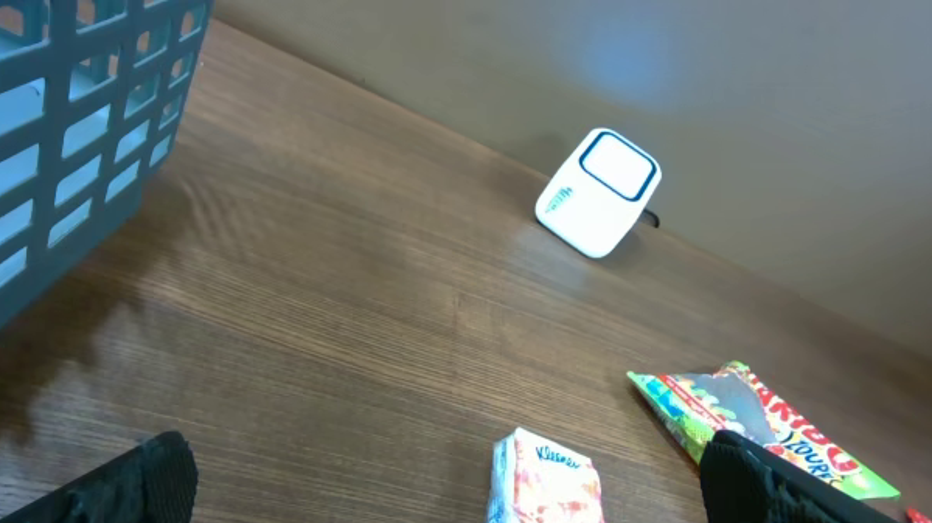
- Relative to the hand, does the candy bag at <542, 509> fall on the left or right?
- Right
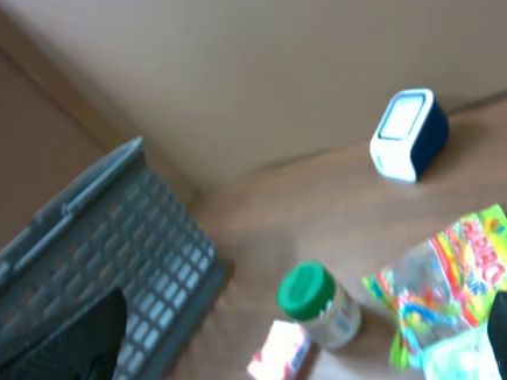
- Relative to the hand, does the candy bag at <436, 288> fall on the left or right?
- Right
